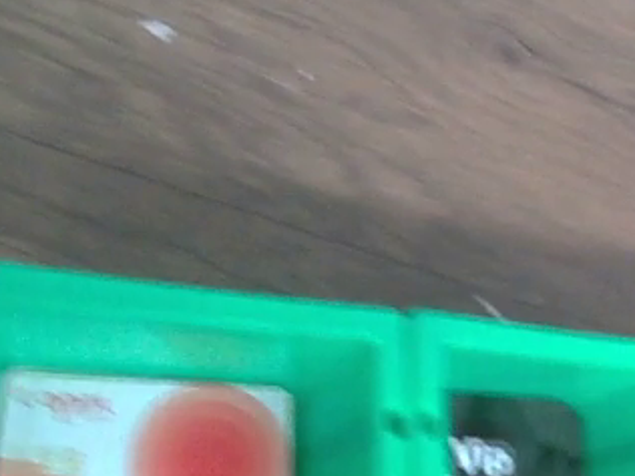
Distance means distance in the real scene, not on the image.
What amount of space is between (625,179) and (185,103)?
0.232m

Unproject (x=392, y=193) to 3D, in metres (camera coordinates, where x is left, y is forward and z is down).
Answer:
(-0.034, 0.351, -0.019)

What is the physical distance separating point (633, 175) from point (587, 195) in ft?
0.129

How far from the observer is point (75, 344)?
234 millimetres

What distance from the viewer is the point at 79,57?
32.2 centimetres

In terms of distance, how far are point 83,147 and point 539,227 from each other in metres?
0.206

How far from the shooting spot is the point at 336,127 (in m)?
0.353

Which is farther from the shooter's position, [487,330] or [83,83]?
[83,83]

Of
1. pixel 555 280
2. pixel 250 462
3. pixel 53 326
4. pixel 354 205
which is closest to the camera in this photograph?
pixel 53 326

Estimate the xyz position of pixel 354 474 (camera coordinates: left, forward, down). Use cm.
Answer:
(-1.1, 23.2, 7.1)

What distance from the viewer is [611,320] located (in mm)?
370

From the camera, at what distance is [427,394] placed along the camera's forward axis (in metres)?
0.229

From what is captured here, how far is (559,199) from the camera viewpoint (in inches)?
15.21

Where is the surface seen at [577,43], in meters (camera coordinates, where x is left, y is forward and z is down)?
(-0.146, 0.435, -0.109)

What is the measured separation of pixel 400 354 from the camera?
23.2cm

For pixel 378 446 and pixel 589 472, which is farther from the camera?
pixel 589 472

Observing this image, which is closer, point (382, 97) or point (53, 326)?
point (53, 326)

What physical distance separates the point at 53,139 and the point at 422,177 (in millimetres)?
154

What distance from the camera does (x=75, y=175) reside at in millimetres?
303

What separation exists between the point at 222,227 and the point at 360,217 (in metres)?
0.061

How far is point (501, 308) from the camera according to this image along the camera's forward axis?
34.9 cm

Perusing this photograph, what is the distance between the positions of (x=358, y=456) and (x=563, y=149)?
0.233 m

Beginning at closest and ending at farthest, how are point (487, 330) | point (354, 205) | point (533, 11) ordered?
point (487, 330) → point (354, 205) → point (533, 11)
